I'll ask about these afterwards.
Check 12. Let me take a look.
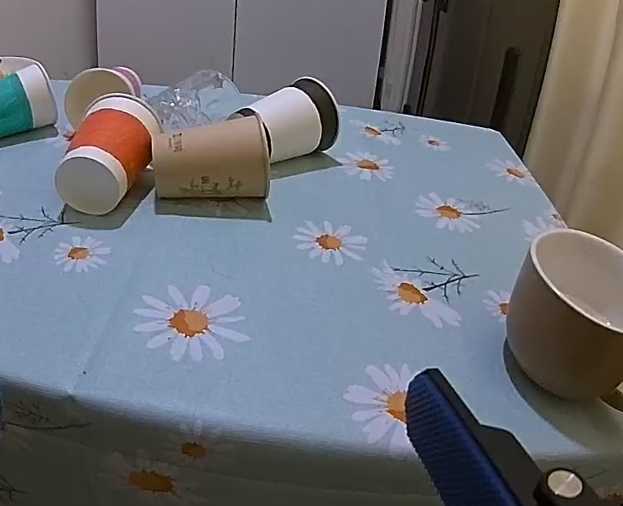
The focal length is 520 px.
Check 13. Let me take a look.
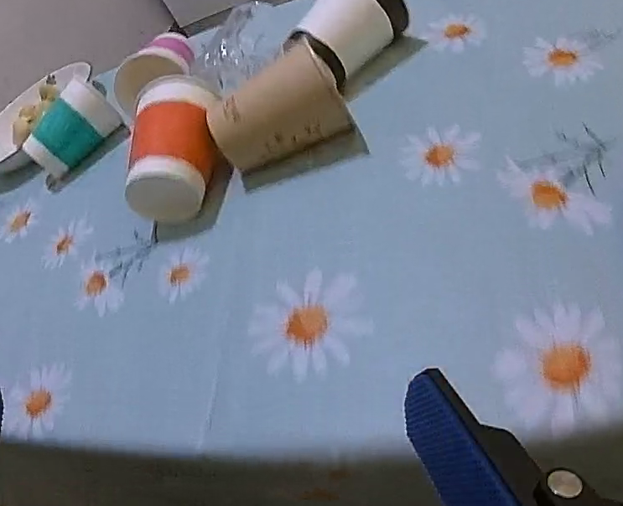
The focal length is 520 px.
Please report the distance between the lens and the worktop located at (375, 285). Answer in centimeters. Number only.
26.8

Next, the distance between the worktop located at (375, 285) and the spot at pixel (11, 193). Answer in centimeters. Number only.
44.5

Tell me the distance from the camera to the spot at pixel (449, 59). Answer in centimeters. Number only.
36.6

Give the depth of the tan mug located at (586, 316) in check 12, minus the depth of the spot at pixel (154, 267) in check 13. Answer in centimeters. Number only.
-10.1

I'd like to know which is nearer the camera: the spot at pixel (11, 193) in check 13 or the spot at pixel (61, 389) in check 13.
spot at pixel (61, 389) in check 13

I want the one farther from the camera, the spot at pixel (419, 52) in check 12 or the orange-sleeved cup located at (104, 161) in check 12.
spot at pixel (419, 52) in check 12

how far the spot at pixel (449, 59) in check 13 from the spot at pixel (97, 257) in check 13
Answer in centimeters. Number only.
30.9

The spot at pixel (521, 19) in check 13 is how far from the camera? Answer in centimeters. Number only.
36.7

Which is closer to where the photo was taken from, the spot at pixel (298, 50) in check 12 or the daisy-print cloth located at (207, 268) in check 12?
daisy-print cloth located at (207, 268) in check 12

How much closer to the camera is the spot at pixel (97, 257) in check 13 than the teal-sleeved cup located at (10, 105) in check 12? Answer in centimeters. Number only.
6.7

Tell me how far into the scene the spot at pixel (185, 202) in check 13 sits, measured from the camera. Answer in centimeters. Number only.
33.6

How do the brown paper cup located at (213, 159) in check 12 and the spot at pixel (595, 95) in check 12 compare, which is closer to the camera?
brown paper cup located at (213, 159) in check 12

